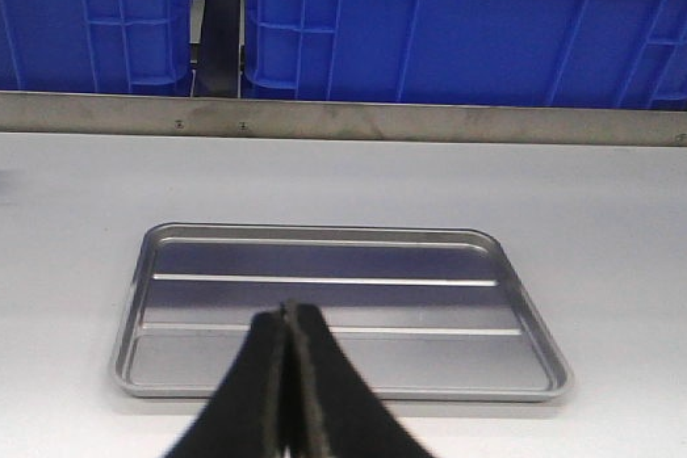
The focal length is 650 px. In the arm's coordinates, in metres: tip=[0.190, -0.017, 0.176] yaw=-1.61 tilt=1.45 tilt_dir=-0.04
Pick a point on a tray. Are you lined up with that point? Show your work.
Tray: pixel (430, 312)
Where the gripper would land, going straight down: below the image
Error right in the image ≈ 0.089 m
Error up in the image ≈ 0.220 m
Image right, in the arm's axes = (cos(yaw), sin(yaw)) = (cos(-1.61), sin(-1.61)) = (-0.039, -0.999)
Image up, in the arm's axes = (-sin(yaw), cos(yaw)) = (0.999, -0.039)
Move = error right × image right + error up × image up = 0.089 × (-0.039, -0.999) + 0.220 × (0.999, -0.039) = (0.216, -0.097) m
New position = tip + move = (0.190, -0.017) + (0.216, -0.097) = (0.406, -0.114) m
Distance to move = √(0.216² + (-0.097)²) = 0.237 m
Lined up (within 0.02 m)? 0.237 ≥ 0.02, so no
